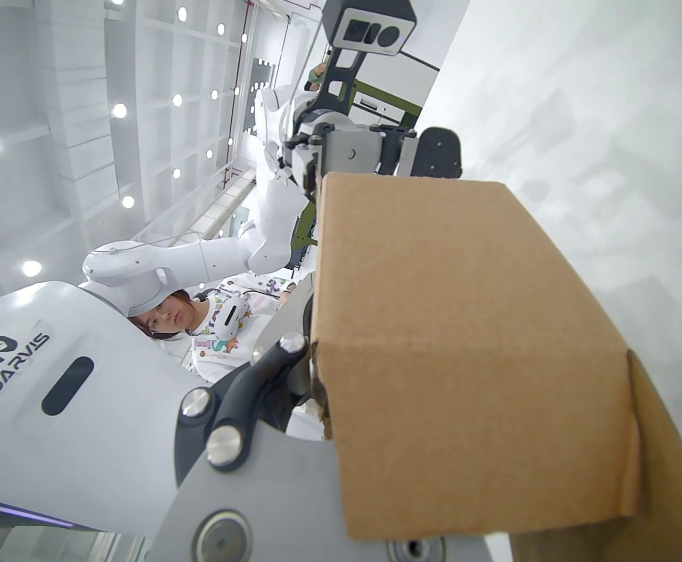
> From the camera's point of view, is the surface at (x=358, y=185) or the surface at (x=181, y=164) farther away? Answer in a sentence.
The surface at (x=181, y=164) is deeper.
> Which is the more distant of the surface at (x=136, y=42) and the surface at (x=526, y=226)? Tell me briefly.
The surface at (x=136, y=42), I'd say.
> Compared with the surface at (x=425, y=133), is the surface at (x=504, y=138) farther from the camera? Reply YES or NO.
YES.
